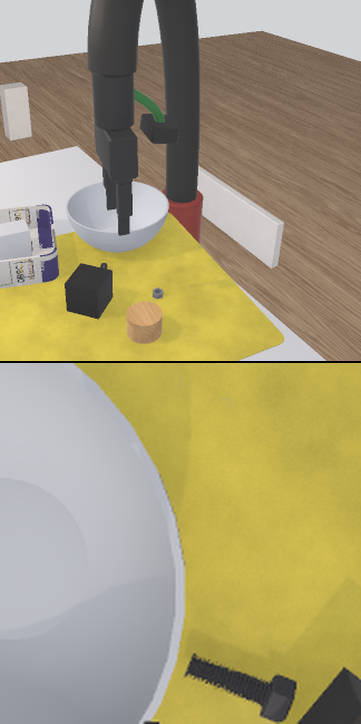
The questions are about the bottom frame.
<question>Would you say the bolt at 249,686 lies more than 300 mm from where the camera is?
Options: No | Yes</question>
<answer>No</answer>
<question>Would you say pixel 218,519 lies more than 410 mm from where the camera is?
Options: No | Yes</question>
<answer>No</answer>
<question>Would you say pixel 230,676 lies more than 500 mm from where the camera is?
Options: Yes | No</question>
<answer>No</answer>
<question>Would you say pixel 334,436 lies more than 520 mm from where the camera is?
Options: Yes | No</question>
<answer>No</answer>
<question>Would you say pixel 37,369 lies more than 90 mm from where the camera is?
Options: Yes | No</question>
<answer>Yes</answer>
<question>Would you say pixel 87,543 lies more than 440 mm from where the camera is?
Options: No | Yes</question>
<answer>No</answer>
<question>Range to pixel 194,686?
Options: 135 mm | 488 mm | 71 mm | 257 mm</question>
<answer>257 mm</answer>
